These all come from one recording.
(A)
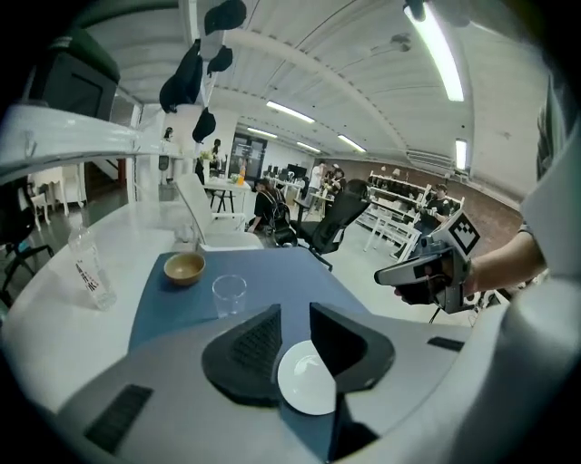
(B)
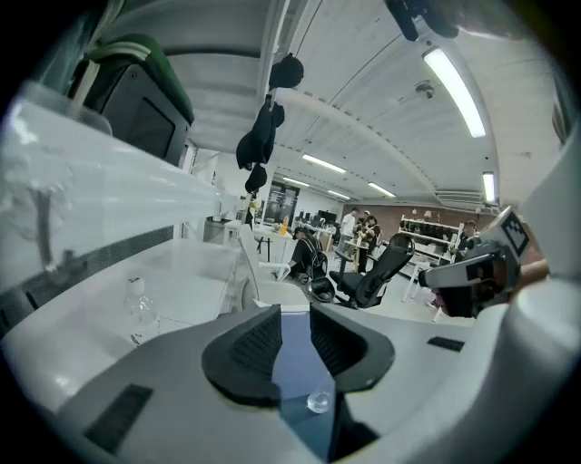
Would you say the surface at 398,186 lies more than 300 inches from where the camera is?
nope
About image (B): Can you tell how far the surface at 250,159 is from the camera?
14.7 inches from the camera.
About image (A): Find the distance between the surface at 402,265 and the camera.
6.9 inches from the camera.
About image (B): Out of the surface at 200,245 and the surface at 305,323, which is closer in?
The closer one is the surface at 305,323.
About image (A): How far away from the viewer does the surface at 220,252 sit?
Estimated at 19.0 inches.
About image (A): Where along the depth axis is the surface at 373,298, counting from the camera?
I'd estimate 56.4 inches.
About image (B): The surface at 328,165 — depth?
Its depth is about 124.4 inches.
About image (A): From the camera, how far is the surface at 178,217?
27.9 inches, roughly.
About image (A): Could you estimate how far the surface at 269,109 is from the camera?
122.4 inches.
